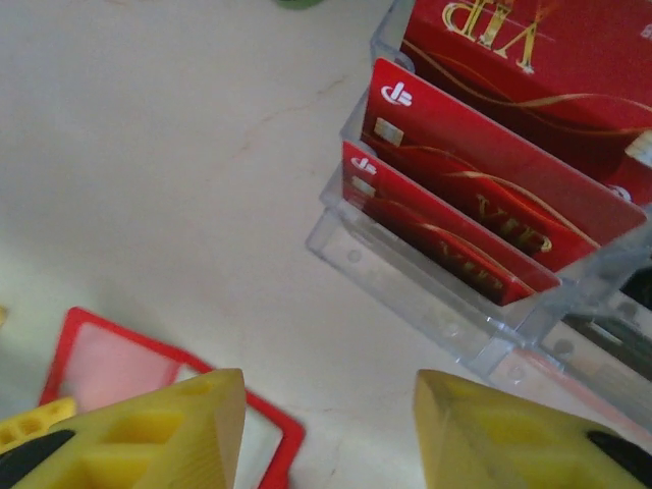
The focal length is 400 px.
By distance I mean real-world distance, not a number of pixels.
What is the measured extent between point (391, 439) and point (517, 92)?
0.18 metres

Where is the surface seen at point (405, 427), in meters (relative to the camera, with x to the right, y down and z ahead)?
(0.043, 0.096, 0.209)

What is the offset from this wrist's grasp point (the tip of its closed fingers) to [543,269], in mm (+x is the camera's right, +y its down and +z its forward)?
(69, -26, 34)

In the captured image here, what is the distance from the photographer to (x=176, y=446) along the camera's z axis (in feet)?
0.20

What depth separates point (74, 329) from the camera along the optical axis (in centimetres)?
26.5

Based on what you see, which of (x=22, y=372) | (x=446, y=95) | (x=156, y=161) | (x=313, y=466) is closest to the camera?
(x=446, y=95)

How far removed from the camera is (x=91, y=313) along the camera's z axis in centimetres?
26.1

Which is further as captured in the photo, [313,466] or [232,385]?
[313,466]

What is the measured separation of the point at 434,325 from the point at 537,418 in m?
0.14

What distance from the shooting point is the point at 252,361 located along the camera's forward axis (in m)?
0.23

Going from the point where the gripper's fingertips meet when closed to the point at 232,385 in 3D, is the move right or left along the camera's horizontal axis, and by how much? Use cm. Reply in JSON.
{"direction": "left", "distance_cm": 2.0}

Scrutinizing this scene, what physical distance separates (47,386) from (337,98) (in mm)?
270

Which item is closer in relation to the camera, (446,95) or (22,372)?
(446,95)

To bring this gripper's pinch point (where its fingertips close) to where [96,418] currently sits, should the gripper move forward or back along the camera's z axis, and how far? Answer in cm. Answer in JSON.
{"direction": "back", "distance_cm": 2.6}

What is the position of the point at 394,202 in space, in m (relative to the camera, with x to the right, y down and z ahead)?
(0.027, -0.016, 0.155)

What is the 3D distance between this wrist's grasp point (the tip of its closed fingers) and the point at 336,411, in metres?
0.14

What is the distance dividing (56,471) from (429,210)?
12.2 centimetres

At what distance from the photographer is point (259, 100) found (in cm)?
22.7

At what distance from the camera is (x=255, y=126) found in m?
0.23

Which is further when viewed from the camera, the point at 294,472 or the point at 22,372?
the point at 22,372

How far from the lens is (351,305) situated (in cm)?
21.5

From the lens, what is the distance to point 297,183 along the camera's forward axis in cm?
22.2

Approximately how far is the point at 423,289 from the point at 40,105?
27.9cm

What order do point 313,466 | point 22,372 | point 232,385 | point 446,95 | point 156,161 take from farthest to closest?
point 22,372
point 156,161
point 313,466
point 446,95
point 232,385

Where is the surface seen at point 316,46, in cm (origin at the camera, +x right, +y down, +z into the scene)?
(-0.4, -10.8, 21.8)

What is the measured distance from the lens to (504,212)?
132 mm

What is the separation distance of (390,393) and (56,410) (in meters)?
0.19
